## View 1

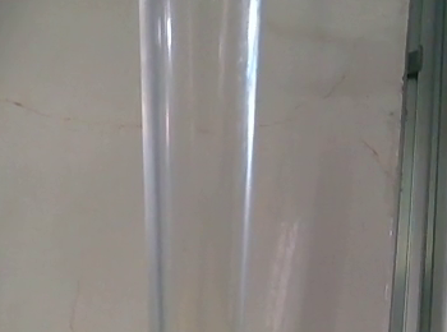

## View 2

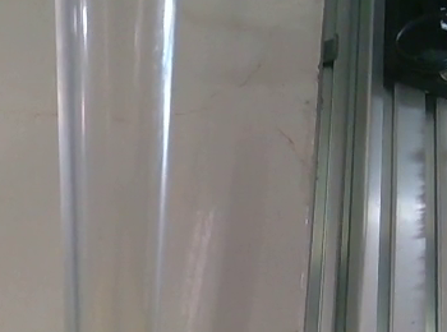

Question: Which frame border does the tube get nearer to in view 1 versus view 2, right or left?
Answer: right

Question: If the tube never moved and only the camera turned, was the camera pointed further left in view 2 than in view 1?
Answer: no

